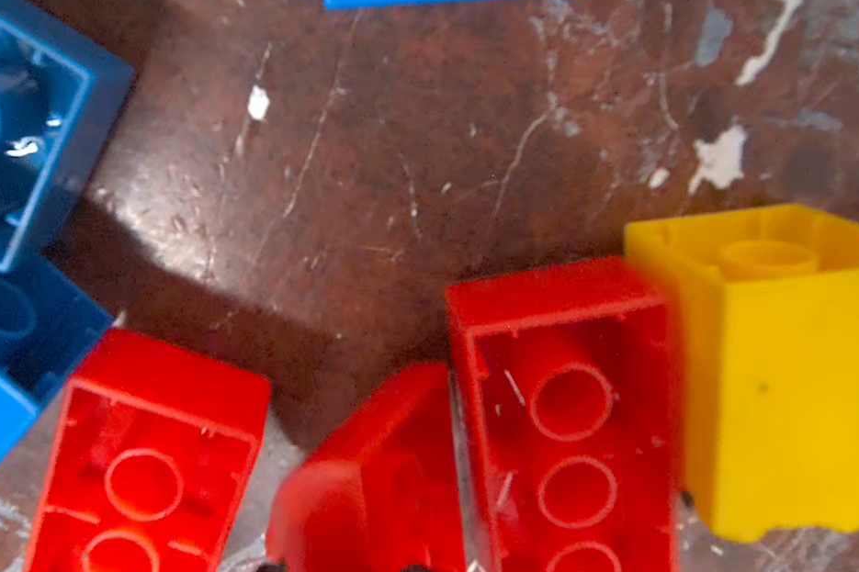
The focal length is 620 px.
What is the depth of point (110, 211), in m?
0.11
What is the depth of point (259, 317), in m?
0.12
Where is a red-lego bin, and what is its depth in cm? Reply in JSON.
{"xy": [163, 411], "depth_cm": 9.7}
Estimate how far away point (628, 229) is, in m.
0.11
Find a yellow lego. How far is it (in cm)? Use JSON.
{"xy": [819, 308], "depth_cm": 8.4}
